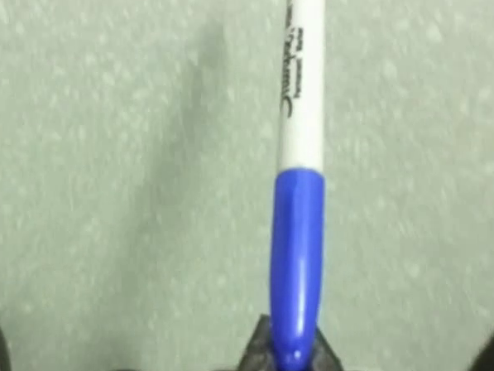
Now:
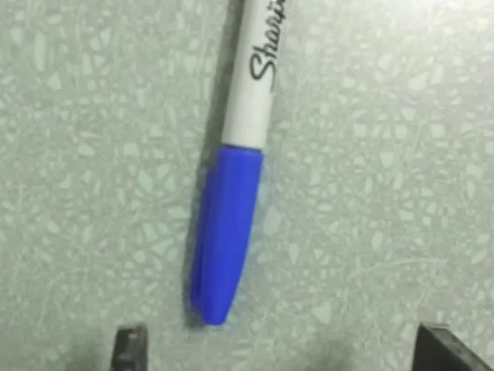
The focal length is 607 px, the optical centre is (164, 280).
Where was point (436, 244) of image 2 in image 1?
[334, 53]
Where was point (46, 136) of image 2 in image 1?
[28, 73]
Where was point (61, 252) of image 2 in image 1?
[69, 154]
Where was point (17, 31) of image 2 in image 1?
out of view
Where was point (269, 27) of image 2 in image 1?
out of view
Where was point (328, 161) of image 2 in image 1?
[235, 19]
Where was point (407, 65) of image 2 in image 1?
out of view
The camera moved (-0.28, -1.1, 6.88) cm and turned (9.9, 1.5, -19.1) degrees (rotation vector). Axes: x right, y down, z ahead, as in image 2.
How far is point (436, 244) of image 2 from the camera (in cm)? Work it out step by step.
Match in image 1: (334, 53)
Lens distortion: small
With the camera's turn undone = (334, 53) rotated by (-9.9, -1.5, 19.1) degrees = (356, 227)
Disparity in x = 356 - 436 = -80 px
Pixels from centre = 356 - 164 = 192 px
Depth = (focal length * move right - pixels from centre * move ahead) / disparity = (607 * (-0.28) - 192 * 6.88) / (-80) = (-169.96 - 1320.96) / (-80) = -1490.92 / (-80) = 18.6 cm
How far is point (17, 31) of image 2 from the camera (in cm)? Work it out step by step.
Match in image 1: out of view, so can't triangulate
Depth ≈ 16.5 cm
